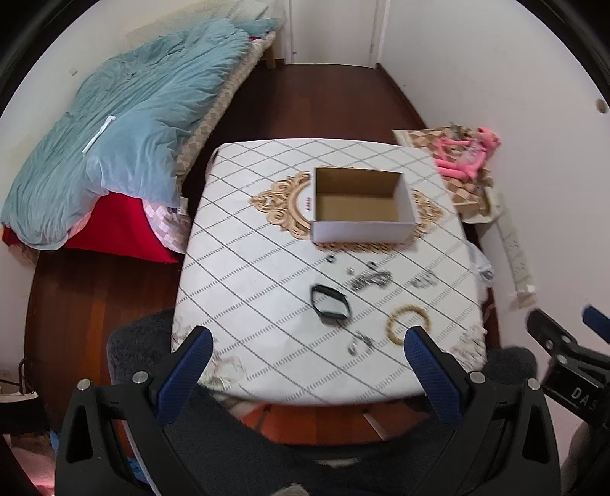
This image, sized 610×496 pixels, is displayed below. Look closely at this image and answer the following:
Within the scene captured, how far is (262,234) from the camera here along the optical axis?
43.3cm

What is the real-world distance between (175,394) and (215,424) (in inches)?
11.32

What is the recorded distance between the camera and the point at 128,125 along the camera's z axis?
0.373 metres

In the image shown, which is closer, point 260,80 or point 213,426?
point 213,426

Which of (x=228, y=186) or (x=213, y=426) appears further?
(x=228, y=186)

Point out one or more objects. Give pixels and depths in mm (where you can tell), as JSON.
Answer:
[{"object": "pink plush toy", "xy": [469, 153], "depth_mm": 723}, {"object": "small ring", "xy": [330, 260]}, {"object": "black band", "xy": [330, 300]}, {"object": "blue quilt", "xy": [126, 126], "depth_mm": 370}, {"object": "wooden bead bracelet", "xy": [408, 322]}, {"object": "table", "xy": [248, 267], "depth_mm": 405}]

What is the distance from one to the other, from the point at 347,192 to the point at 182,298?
38.2 centimetres

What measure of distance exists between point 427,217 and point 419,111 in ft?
4.404

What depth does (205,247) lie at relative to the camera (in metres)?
0.421

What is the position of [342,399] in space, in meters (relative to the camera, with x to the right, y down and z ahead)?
(0.055, 0.218, 0.315)

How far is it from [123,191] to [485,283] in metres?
1.175

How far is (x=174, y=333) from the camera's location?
0.351 metres

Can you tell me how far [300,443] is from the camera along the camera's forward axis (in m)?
0.616

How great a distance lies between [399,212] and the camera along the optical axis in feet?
1.433

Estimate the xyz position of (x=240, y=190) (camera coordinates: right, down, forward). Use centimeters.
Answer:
(-14.4, -14.9, 47.8)

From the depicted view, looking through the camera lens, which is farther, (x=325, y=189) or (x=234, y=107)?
(x=234, y=107)

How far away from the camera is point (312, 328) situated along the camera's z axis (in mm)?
362

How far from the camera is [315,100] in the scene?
4.703ft
